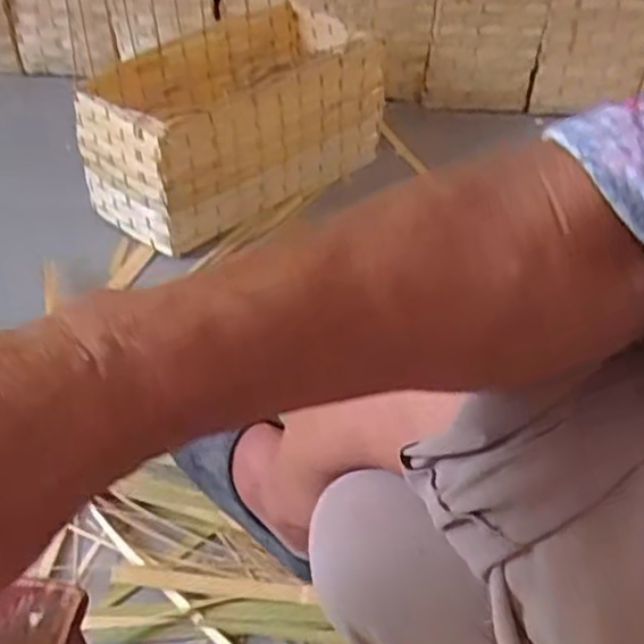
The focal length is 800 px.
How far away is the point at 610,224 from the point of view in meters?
0.262

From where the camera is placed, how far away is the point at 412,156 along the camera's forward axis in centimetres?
139.4

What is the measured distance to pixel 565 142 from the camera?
26.5cm

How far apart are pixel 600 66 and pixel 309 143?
0.514 metres

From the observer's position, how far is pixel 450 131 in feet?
4.641

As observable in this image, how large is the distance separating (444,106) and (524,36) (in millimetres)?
163

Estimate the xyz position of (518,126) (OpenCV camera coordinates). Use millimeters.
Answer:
(342, -339, 1424)

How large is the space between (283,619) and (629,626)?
1.781ft

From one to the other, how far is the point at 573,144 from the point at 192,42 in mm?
1088

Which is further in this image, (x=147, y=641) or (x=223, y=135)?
(x=223, y=135)

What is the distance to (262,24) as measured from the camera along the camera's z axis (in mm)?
1303

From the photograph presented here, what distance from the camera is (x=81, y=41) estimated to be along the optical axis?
154.9cm

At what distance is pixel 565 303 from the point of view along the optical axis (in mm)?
260

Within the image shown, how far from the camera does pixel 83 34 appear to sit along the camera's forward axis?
1538 millimetres

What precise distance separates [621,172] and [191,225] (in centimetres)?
91.9

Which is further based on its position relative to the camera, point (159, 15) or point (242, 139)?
point (159, 15)

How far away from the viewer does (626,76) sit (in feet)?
4.477

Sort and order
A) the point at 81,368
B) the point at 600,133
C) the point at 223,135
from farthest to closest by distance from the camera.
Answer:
the point at 223,135
the point at 600,133
the point at 81,368

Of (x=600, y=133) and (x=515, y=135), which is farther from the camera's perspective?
(x=515, y=135)

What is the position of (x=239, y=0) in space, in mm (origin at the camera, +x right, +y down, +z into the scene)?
(-150, -576, 1469)

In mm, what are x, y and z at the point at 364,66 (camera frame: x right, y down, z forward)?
(61, -374, 1198)

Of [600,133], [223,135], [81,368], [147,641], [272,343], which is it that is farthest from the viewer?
[223,135]

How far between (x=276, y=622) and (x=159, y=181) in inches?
23.53
